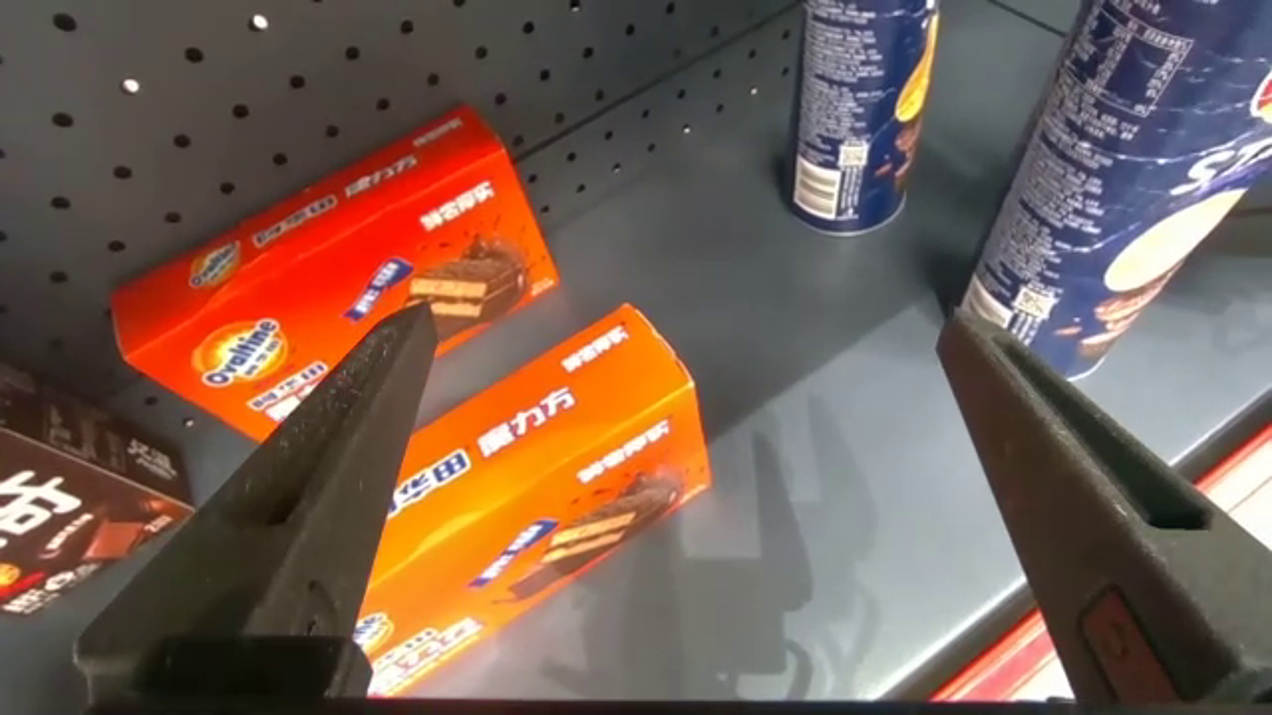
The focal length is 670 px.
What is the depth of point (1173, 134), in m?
0.18
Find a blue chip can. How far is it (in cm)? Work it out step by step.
Position in the image: (1149, 142)
Edges: (1031, 134), (1225, 212)
Span in the image = sqrt((1225 - 1031)**2 + (212 - 134)**2) = 209 px
Actual span ~ 6.3 cm
Distance from the camera = focal length * actual span / span in the image = 670 * 6.3 / 209 = 20.2 cm
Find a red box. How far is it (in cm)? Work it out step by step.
Position in the image: (408, 231)
Edges: (163, 383), (521, 193)
Span in the image = sqrt((521 - 163)**2 + (383 - 193)**2) = 405 px
Actual span ~ 17.1 cm
Distance from the camera = focal length * actual span / span in the image = 670 * 17.1 / 405 = 28.3 cm
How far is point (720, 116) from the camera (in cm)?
40.3
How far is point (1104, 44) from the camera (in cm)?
18.1
